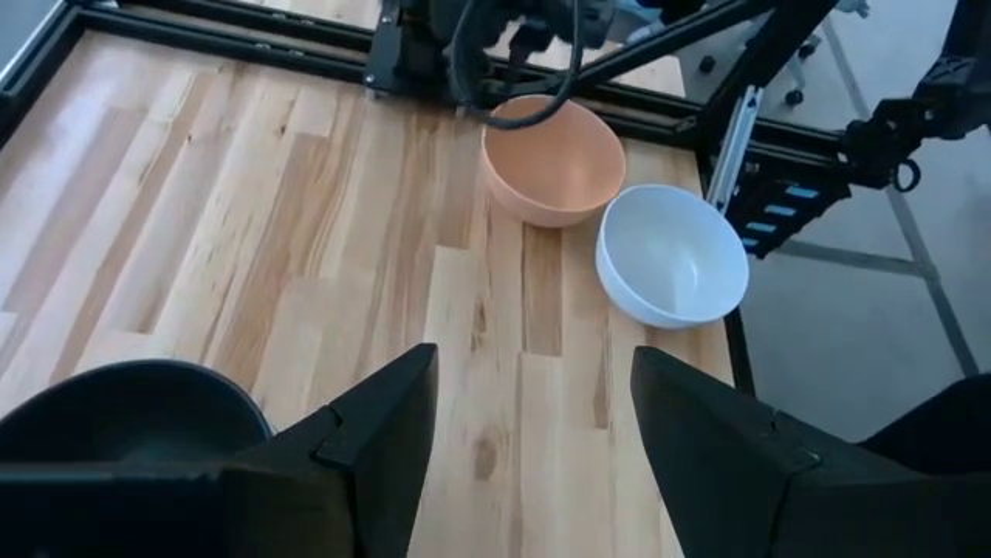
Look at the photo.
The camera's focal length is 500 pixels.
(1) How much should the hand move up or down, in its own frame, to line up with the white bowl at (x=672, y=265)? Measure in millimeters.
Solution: down by 106 millimeters
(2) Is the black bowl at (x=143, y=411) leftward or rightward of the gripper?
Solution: left
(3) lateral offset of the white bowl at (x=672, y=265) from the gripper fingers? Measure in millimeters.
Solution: right by 169 millimeters
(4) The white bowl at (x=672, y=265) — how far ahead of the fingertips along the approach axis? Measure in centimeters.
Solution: about 40.1 centimeters
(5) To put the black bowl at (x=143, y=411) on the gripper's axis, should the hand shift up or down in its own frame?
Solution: down
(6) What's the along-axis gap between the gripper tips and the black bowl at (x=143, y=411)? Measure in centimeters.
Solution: about 14.5 centimeters
